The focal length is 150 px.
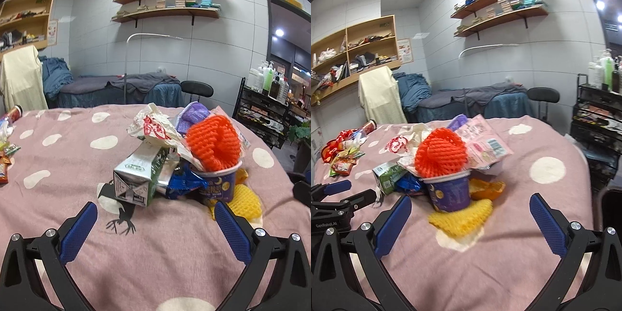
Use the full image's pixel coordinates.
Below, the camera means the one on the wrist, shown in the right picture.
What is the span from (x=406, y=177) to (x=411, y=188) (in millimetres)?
24

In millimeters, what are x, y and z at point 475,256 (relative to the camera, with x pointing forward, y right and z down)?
(139, 9, 115)

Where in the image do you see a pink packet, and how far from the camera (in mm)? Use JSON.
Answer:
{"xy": [484, 146], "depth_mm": 240}

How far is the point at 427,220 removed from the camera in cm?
21.5

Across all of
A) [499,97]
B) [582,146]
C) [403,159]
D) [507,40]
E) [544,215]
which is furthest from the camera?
[507,40]

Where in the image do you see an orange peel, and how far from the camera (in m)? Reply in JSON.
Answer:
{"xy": [487, 188], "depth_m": 0.266}

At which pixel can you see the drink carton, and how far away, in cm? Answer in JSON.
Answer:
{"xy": [389, 175], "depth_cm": 24.1}

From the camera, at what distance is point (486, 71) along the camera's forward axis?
5.202 feet

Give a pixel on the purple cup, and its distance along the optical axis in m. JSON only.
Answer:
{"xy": [450, 194], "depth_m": 0.215}

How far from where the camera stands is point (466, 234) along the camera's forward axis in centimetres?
17.7

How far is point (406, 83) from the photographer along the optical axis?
84.83 inches

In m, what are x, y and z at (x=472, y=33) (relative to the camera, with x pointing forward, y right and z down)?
(1.360, 0.057, -1.519)

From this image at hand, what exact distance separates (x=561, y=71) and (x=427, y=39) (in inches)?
102.50

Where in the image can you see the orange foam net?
(441,153)

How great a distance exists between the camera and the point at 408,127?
0.720m

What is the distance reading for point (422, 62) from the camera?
255.9 cm

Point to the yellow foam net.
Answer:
(463,218)

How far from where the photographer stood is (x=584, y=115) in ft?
1.714

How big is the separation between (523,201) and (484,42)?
6.009 ft

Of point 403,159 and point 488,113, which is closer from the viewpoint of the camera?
point 403,159

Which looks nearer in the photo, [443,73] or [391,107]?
[391,107]

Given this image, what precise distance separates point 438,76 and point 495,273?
2919mm

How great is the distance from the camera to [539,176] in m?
0.234
